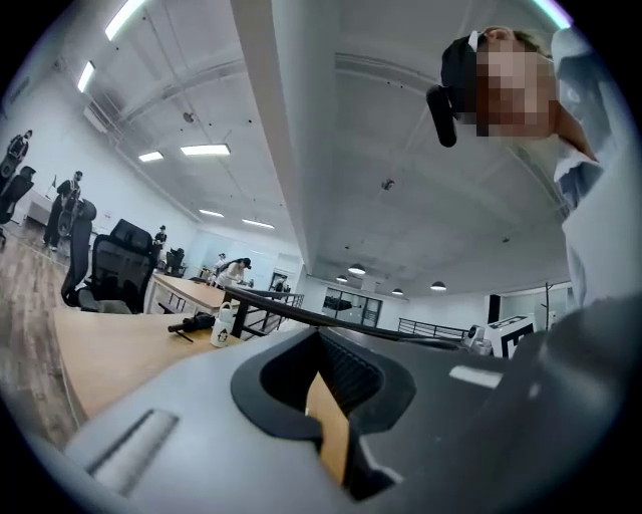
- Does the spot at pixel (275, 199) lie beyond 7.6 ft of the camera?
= yes
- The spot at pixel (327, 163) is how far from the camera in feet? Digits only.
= 8.7
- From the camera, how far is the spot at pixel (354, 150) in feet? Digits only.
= 7.7
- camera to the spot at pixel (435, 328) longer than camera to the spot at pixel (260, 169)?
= yes
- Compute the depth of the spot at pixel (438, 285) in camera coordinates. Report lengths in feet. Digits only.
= 12.9
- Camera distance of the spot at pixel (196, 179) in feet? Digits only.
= 13.2
